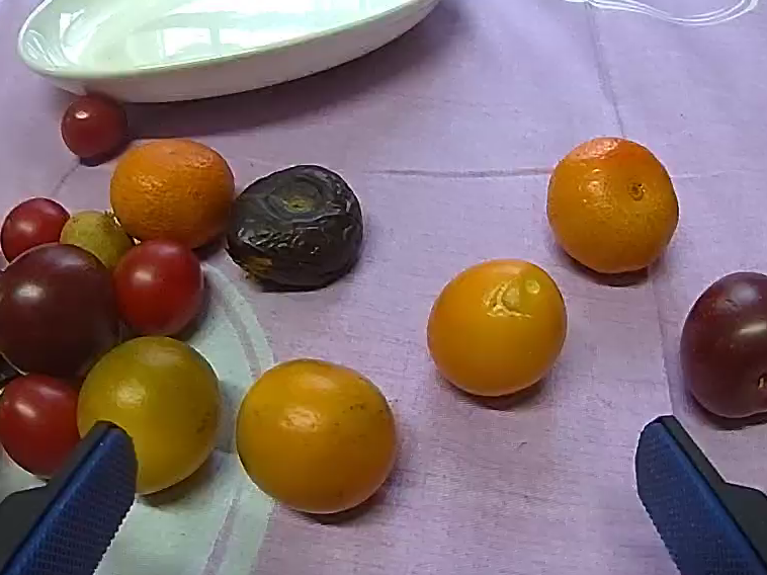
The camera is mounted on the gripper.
(1) If this were one lens of a stereo pair, which would show the larger disparity between left and right images: the orange @ (315,434) or the green fruit @ (95,224)?
Solution: The orange
(2) After rotating the image 180 degrees, does the orange @ (315,434) appear to the left of the green fruit @ (95,224)?
Solution: Yes
(3) Wiping the photo from its left edge toward its right edge, which gets reached sooner, the green fruit @ (95,224) or the orange @ (315,434)?
Solution: The green fruit
(4) If the camera moved only as far as the orange @ (315,434) is away, would it still fall short of the green fruit @ (95,224)?
Solution: Yes
